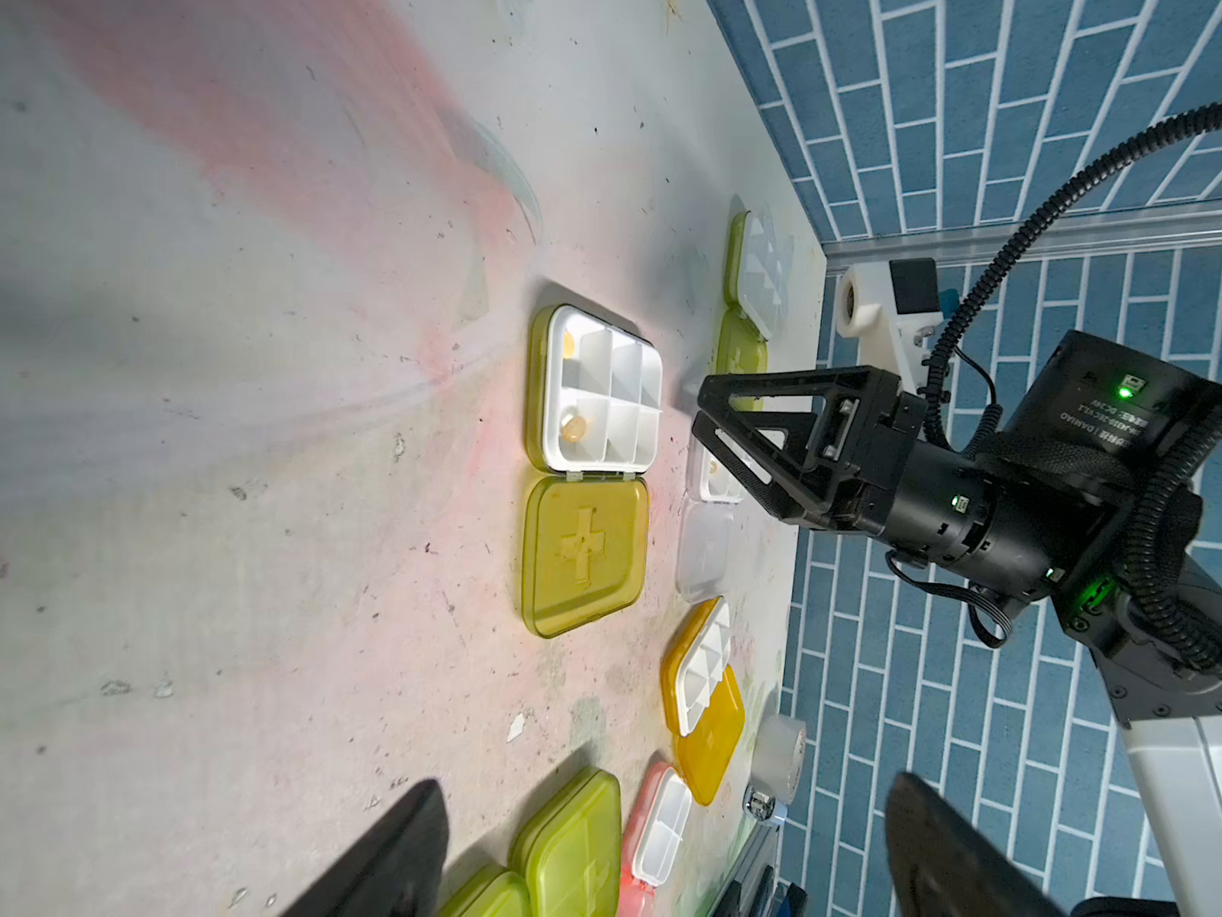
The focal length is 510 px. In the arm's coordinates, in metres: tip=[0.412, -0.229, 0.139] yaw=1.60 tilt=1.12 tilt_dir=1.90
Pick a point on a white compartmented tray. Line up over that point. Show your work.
White compartmented tray: at (603, 367)
Going straight down, the gripper lands at: (290, 638)
Error right in the image: about 0.138 m
Error up in the image: about 0.074 m
Image right, in the arm's axes = (cos(yaw), sin(yaw)) = (cos(1.60), sin(1.60)) = (-0.029, 1.000)
Image up, in the arm's axes = (-sin(yaw), cos(yaw)) = (-1.000, -0.029)
Move = error right * image right + error up * image up = 0.138 * (-0.029, 1.000) + 0.074 * (-1.000, -0.029) = (-0.078, 0.136) m
Target = tip + move = (0.412, -0.229) + (-0.078, 0.136) = (0.334, -0.093) m
Distance to move = sqrt((-0.078)^2 + 0.136^2) = 0.157 m
Lined up to begin with (within 0.02 m)? 0.157 >= 0.02, so no
